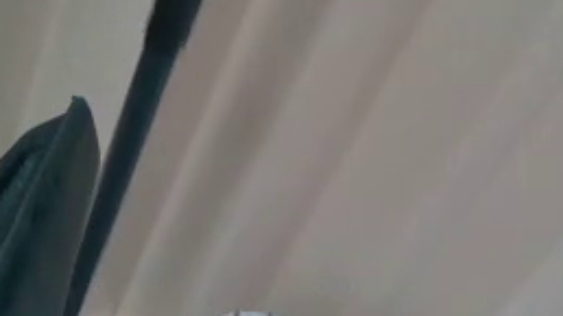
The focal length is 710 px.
Which is nearest the camera out of the point at <162, 188> and the point at <238, 70>? The point at <238, 70>
Say the depth of the point at <293, 208>. 89.3 cm
Along the viewing direction, how far away is the point at <232, 75>? 80.7 cm
Can you tell how far the point at <210, 44> is from the camera? 78.2 cm
Give an estimate of the distance between the point at <210, 44> and the point at <485, 249>. 40.1 cm
